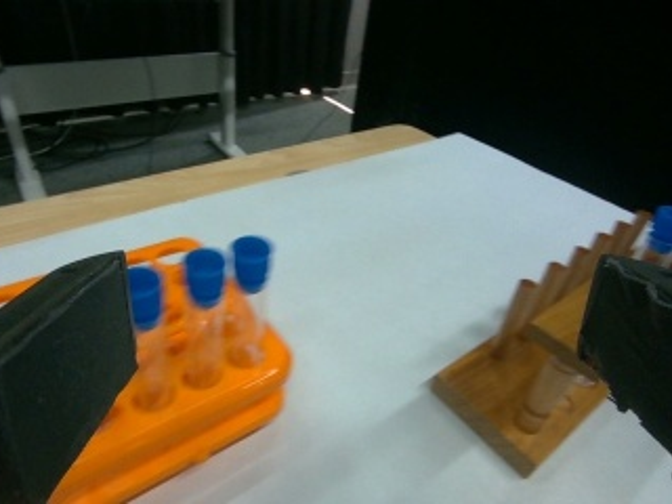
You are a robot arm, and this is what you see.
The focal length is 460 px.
Looking at the frame, which way is the blue cap at (202, 263) from the orange rack at (148, 444), up or down?
up
Horizontally speaking, does the blue cap at (202, 263) need to move left or right to be in the middle of the image?
right
